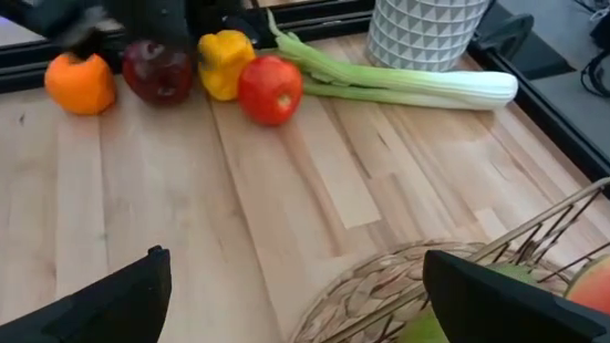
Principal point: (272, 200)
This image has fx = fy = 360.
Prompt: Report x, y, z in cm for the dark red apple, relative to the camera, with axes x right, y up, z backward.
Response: (-12.6, 15.2, -40.8)

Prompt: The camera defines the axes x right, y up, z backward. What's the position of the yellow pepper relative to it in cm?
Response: (-5.2, 16.1, -41.4)

